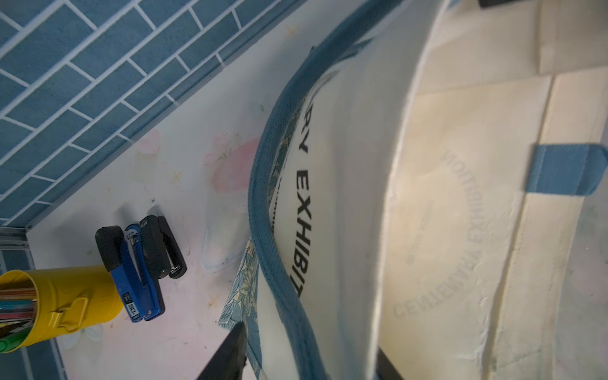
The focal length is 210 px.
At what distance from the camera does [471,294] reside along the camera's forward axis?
19.4 centimetres

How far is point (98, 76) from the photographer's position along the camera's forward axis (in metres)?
0.342

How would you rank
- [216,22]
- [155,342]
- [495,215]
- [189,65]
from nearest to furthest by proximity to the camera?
[495,215] < [155,342] < [216,22] < [189,65]

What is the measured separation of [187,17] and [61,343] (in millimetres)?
571

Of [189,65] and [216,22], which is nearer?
[216,22]

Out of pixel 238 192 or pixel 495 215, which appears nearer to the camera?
pixel 495 215

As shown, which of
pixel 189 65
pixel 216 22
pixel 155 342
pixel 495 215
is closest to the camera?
pixel 495 215

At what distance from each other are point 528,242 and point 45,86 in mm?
616

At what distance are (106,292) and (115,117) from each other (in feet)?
0.976

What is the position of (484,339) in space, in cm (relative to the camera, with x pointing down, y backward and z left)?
(11.2, -18.7, -16.5)

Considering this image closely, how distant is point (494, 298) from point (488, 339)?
0.034 meters

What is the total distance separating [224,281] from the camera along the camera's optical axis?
0.343 metres

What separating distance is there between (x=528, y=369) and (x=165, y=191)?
51.4cm

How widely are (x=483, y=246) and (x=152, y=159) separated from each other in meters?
0.510

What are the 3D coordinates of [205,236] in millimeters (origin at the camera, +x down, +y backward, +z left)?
(52, -362, 155)

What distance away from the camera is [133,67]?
0.360 m

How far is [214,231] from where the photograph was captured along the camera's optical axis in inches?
14.22

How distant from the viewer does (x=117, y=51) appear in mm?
332

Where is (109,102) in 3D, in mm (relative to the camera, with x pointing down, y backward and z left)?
(-171, -379, 335)

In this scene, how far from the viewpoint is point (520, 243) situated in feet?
0.594

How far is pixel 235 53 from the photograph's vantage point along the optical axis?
429mm

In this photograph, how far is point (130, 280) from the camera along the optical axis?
0.327 m
